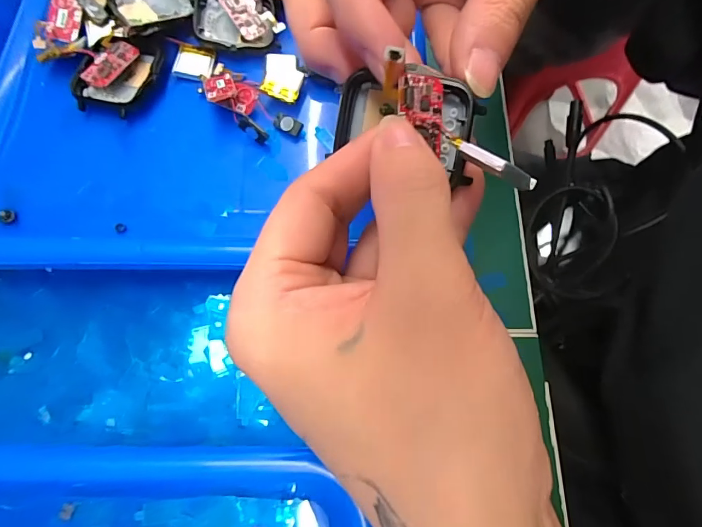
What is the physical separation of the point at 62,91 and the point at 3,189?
0.197ft

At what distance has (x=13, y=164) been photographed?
22.8 cm

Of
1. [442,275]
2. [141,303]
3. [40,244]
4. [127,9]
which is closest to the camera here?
[442,275]

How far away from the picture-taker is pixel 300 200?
0.393 feet

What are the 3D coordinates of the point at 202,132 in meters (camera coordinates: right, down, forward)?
(-0.079, -0.071, 0.231)

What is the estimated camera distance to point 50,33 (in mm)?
236

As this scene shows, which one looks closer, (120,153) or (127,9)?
(120,153)

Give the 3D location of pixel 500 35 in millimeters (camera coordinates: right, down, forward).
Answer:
(48, -72, 127)

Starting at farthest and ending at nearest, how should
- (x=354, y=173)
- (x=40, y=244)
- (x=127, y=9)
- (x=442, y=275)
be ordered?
(x=127, y=9)
(x=40, y=244)
(x=354, y=173)
(x=442, y=275)

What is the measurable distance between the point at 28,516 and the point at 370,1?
22.6 cm

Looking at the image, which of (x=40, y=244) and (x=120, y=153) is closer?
(x=40, y=244)

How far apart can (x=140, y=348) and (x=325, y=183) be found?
13.0cm

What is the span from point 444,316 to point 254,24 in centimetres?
22.4

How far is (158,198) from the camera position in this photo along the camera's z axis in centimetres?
21.8

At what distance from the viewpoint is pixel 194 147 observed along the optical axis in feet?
0.749

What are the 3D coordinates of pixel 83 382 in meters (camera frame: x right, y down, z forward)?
(-0.116, 0.052, 0.192)

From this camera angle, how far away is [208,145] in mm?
229

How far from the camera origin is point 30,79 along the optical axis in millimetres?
241

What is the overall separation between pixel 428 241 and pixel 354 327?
27 mm

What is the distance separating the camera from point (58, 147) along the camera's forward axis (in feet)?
0.752

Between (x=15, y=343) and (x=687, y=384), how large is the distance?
34.1 cm

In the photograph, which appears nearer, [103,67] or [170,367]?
[170,367]

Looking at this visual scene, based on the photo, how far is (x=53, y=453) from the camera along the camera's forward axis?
0.538 ft
